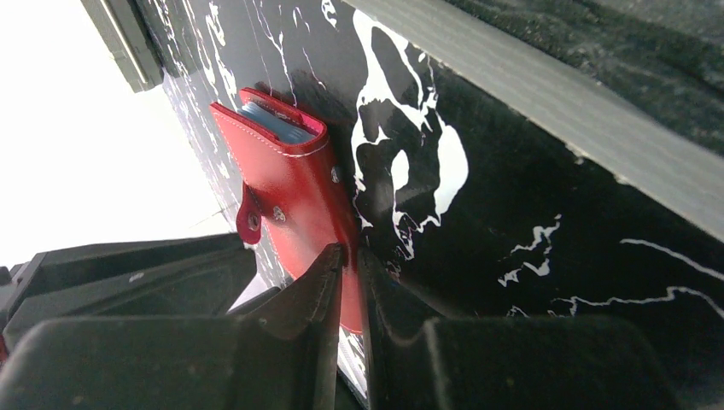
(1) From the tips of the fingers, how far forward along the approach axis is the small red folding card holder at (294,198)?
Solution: 11 millimeters
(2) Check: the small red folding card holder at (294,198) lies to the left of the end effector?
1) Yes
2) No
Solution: 1
